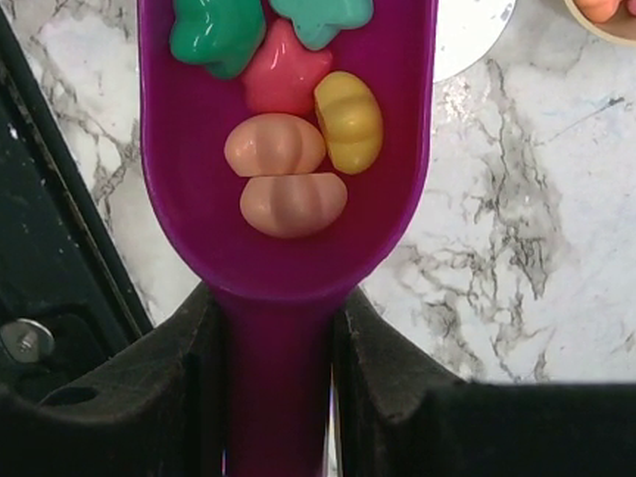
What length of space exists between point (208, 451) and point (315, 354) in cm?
3.2

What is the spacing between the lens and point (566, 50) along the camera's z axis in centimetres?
24.7

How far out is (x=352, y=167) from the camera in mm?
129

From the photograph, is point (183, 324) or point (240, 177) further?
point (240, 177)

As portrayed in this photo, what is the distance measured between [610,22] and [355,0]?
157mm

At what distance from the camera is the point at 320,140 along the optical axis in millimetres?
132

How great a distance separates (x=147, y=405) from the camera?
0.212 feet

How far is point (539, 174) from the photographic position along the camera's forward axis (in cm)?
27.8

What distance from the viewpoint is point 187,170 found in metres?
0.13

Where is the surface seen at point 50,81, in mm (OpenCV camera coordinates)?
(-118, -69, 248)

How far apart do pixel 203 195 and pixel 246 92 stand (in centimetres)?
2.6

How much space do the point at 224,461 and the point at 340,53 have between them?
0.294 ft

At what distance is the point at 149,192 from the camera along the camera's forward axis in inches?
4.69

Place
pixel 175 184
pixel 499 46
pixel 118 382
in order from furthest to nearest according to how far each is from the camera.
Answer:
pixel 499 46 > pixel 175 184 > pixel 118 382

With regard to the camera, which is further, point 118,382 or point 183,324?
point 183,324

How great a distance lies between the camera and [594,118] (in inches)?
10.38

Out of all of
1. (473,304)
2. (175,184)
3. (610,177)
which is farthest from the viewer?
(473,304)

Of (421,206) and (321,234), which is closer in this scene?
(321,234)

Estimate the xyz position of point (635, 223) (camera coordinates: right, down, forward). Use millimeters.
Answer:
(161, -8, 293)

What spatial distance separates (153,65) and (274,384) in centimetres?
7.0

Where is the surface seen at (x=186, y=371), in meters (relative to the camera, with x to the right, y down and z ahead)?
(-0.019, 0.019, 0.083)

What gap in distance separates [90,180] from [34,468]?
0.818ft

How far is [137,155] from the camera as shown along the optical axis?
0.27 m
